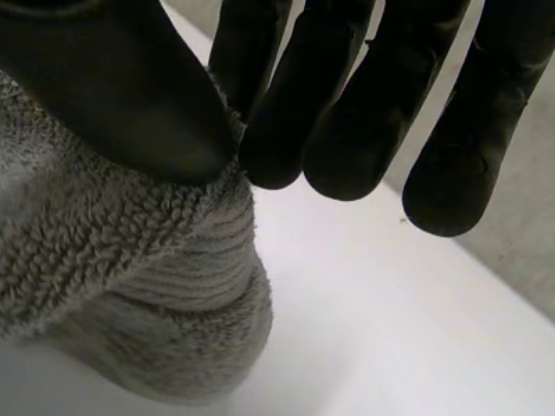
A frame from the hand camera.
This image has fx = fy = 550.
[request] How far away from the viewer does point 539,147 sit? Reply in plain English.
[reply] Point 539,147 sits about 21.2 inches away.
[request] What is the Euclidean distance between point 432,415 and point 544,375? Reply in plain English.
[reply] About 7.2 inches.
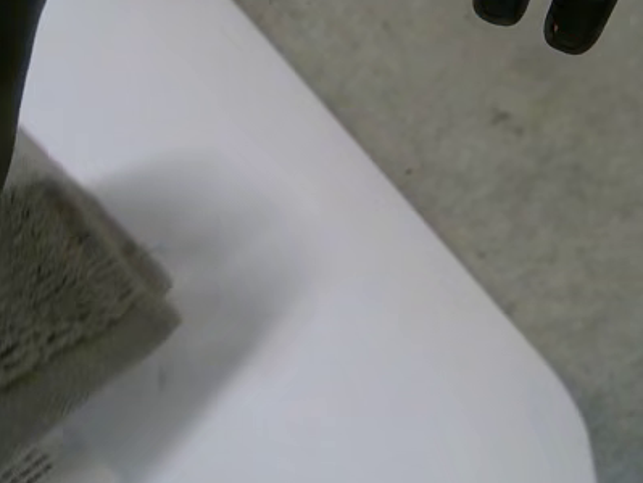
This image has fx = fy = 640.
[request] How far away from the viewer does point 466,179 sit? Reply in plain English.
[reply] Point 466,179 sits about 21.2 inches away.
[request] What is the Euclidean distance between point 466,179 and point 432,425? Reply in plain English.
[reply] About 9.6 inches.
